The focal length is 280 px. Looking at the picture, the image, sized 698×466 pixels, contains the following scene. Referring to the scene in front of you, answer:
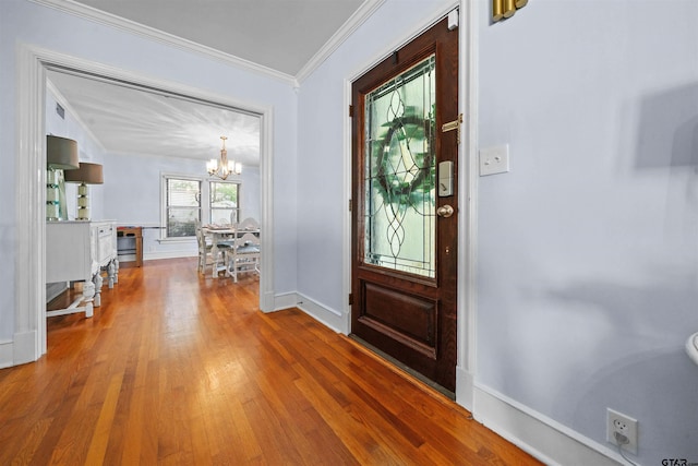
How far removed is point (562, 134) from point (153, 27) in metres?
2.91

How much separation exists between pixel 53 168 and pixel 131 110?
178cm

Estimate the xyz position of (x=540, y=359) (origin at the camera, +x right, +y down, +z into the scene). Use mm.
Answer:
(761, 503, 1111)

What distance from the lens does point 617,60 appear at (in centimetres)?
92

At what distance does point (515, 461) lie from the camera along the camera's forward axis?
1.08 m

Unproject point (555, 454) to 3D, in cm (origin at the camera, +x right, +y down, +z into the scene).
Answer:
(78, 84, 106)

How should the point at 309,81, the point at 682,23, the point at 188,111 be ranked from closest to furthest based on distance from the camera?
the point at 682,23 → the point at 309,81 → the point at 188,111

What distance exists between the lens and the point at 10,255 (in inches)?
71.0

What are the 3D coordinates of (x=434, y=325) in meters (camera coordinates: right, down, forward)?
(0.49, 0.53, 1.58)

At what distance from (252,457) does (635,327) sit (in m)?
1.43

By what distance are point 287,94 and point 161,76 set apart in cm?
112

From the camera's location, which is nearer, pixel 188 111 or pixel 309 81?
pixel 309 81

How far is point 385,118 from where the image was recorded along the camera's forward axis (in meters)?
1.95

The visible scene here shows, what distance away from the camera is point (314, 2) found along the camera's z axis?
197 centimetres

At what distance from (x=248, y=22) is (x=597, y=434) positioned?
3.08 metres

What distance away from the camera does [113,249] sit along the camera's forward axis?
159 inches

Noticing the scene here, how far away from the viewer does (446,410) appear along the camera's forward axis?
1.37 meters

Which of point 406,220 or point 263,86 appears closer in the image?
point 406,220

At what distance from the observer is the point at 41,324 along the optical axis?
1.90m

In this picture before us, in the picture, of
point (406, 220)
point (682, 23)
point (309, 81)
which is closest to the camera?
point (682, 23)

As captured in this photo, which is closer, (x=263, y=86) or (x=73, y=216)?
(x=263, y=86)

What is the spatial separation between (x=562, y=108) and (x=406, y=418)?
57.7 inches

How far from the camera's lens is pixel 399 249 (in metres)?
1.84
